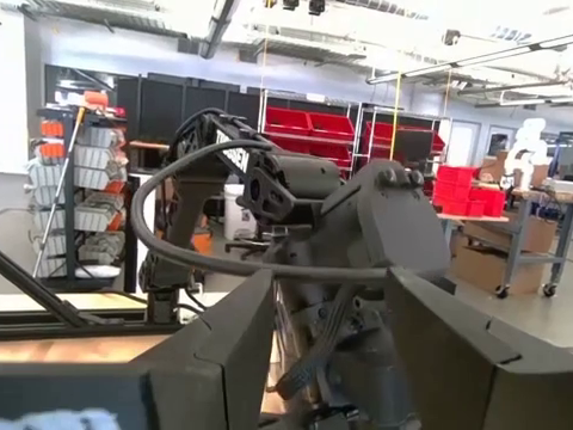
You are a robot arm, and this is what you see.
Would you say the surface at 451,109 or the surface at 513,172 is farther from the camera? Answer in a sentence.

Of the surface at 451,109 and the surface at 513,172, the one farther from the camera is the surface at 451,109.

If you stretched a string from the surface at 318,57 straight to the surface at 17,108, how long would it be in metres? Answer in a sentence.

From the surface at 318,57 to the surface at 17,108 it is 3.63 meters.

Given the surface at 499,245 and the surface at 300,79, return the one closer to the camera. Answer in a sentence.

Between the surface at 499,245 and the surface at 300,79, the one closer to the camera is the surface at 499,245.

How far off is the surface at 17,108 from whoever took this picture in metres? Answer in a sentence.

By my estimate, the surface at 17,108 is 4.50 meters from the camera.

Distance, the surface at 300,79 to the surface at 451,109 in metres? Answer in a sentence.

From the surface at 300,79 to the surface at 451,109 it is 2.04 meters.

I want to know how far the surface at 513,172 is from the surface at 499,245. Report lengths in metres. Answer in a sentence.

The distance from the surface at 513,172 to the surface at 499,245 is 0.63 meters.

